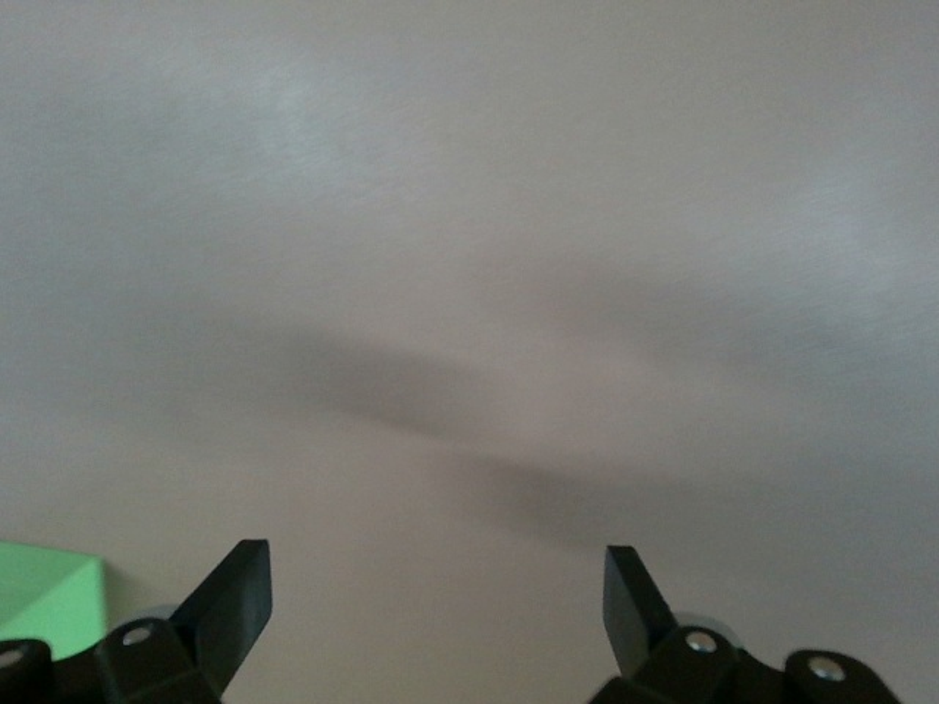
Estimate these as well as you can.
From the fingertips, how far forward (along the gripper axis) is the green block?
about 3.6 in
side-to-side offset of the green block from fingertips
left by 7.3 in
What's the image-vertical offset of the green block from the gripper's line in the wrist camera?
down by 2.1 in
